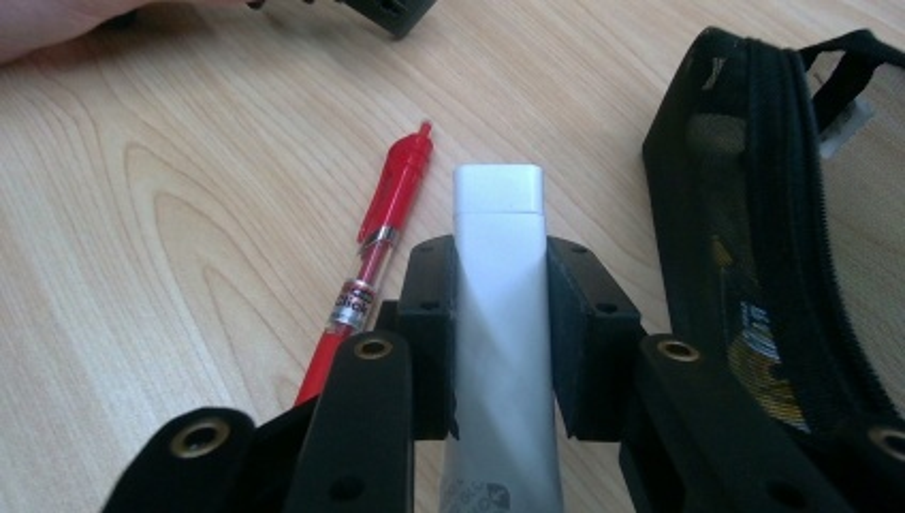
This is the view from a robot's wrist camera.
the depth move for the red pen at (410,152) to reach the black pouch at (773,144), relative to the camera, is closer
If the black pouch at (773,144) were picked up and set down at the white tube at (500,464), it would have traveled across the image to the left.
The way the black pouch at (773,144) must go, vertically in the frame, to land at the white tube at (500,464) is down.
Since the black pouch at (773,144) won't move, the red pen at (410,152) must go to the right in the image to meet it.
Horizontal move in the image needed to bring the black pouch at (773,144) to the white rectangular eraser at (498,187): left.
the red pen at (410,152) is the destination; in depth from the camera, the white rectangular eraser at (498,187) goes farther
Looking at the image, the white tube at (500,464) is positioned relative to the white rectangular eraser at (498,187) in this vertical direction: down.
